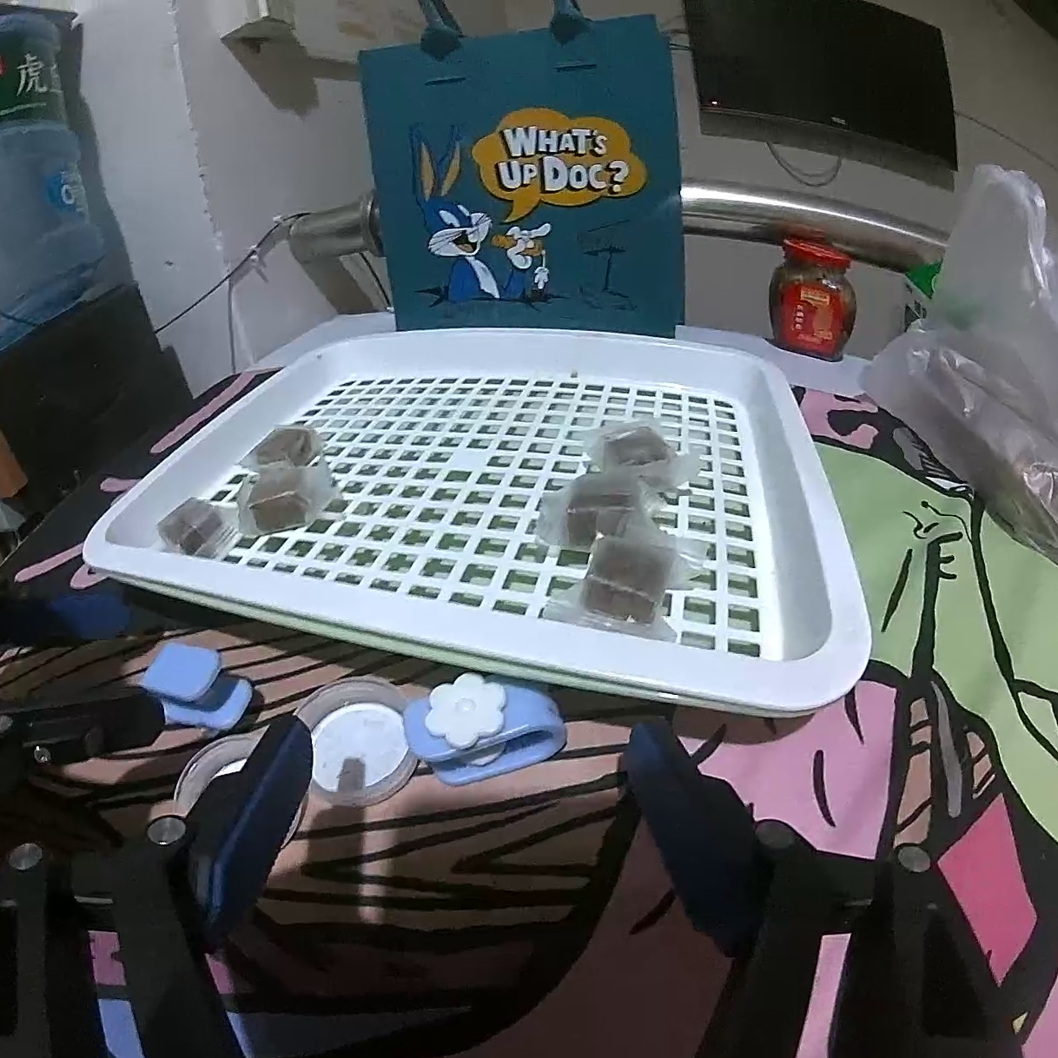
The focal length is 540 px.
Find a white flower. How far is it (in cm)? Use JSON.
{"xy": [465, 707], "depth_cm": 13.7}
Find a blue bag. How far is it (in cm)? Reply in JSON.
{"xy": [523, 155], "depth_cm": 32.9}
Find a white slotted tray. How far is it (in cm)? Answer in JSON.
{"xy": [451, 433], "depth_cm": 27.6}
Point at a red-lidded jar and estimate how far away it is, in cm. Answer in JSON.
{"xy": [812, 303], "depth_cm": 33.3}
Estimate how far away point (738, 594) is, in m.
0.17
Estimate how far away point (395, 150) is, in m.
0.34
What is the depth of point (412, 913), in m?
0.12
